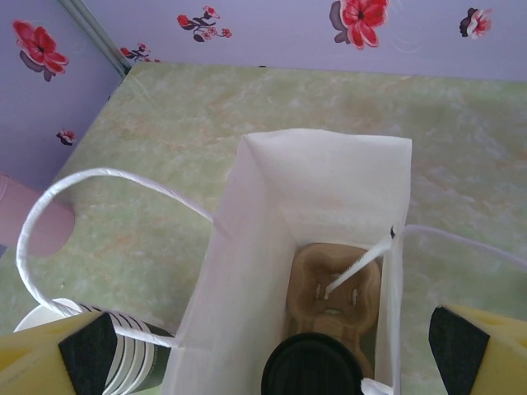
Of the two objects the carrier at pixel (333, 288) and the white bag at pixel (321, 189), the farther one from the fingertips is the carrier.
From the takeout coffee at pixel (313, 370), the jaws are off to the left as seen in the photo.
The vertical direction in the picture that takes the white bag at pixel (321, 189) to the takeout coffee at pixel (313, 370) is down.
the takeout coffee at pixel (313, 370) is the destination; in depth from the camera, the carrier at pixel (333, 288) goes closer
